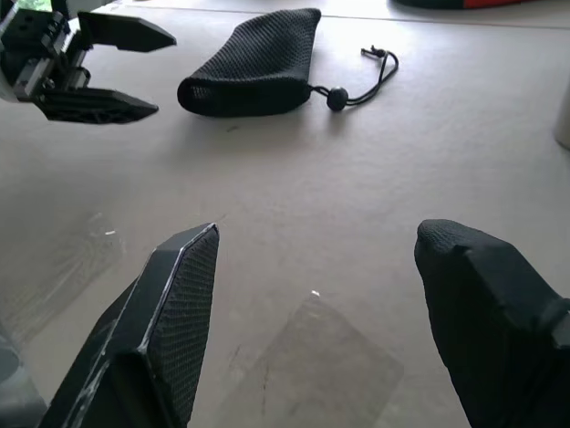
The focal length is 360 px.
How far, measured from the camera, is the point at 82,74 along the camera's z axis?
0.913ft

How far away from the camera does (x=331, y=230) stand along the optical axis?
0.18 metres

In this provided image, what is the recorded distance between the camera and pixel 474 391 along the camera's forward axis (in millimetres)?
69

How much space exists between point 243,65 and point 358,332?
248 mm

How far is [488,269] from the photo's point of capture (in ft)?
0.22

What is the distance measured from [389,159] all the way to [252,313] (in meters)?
0.12

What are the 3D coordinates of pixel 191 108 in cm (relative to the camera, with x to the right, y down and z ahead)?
(-7.5, -8.5, 28.9)

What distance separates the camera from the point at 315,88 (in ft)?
0.93

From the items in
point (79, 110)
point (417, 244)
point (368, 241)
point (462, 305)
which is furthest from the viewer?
point (79, 110)

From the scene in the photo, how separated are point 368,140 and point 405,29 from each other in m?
0.18

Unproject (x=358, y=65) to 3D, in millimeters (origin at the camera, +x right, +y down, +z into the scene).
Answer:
(62, -125, 304)

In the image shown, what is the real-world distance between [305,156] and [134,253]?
117 millimetres

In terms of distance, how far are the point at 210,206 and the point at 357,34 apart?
246 millimetres

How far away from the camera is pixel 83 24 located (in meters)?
0.28

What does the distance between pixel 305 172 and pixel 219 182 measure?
55mm

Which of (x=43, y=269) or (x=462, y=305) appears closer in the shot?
(x=462, y=305)

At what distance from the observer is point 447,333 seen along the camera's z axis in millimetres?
78

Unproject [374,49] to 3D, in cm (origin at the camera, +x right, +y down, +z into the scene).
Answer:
(7.8, -14.2, 31.2)

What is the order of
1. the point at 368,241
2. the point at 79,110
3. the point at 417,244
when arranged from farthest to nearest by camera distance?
the point at 79,110 → the point at 368,241 → the point at 417,244

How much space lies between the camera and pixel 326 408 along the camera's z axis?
0.13 m

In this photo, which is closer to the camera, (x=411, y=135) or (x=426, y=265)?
(x=426, y=265)

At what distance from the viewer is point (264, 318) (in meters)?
0.16

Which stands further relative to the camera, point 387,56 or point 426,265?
point 387,56
